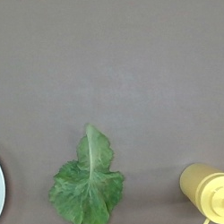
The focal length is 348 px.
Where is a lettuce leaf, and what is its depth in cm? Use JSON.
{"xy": [88, 185], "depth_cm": 57.8}
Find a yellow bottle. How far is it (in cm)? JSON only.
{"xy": [215, 194], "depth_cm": 42.5}
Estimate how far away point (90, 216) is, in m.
0.585
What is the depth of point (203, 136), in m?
0.594
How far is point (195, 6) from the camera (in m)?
0.590
